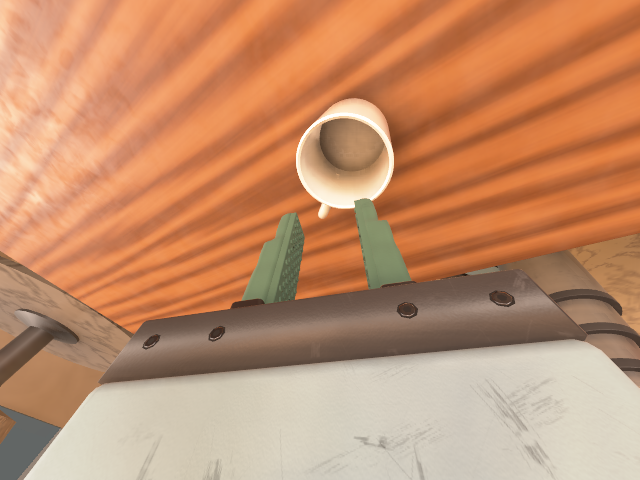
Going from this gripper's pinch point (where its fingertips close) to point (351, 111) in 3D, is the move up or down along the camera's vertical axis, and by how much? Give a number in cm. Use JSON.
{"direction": "up", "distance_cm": 9.4}

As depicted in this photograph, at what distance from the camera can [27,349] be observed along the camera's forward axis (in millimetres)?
969

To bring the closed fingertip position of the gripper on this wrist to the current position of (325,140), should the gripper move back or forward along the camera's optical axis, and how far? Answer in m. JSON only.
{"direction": "forward", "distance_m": 0.140}

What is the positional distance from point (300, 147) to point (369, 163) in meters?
0.115

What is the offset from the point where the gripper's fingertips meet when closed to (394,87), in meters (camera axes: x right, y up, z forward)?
(0.073, 0.147, 0.098)

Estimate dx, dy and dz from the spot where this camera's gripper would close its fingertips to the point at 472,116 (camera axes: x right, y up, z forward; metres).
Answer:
(0.156, 0.118, 0.101)

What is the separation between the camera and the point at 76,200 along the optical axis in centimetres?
45.6

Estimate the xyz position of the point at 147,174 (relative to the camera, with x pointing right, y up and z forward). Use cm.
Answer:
(-27.7, 10.5, 38.5)

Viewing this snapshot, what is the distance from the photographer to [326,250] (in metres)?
0.410

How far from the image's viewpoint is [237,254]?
46.2 centimetres

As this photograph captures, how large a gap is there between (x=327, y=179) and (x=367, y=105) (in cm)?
8.4

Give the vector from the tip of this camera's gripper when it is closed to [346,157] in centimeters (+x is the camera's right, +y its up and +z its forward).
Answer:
(2.8, 9.0, 14.7)

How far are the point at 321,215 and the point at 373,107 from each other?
123mm

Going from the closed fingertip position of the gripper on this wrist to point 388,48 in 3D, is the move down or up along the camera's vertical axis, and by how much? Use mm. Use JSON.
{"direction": "up", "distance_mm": 173}

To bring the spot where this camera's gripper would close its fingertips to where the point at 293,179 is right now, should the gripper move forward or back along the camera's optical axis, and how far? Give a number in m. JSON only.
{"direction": "forward", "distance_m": 0.187}

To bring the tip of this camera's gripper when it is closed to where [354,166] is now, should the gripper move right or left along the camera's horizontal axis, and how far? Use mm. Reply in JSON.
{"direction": "right", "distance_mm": 39}

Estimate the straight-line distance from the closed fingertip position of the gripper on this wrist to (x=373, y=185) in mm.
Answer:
118

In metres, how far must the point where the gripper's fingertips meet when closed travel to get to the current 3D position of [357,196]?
0.113

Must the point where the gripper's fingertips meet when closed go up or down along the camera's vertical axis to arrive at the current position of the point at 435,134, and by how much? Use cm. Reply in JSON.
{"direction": "up", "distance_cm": 10.6}

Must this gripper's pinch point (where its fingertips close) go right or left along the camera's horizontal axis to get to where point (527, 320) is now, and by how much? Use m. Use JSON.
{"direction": "right", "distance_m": 0.037}
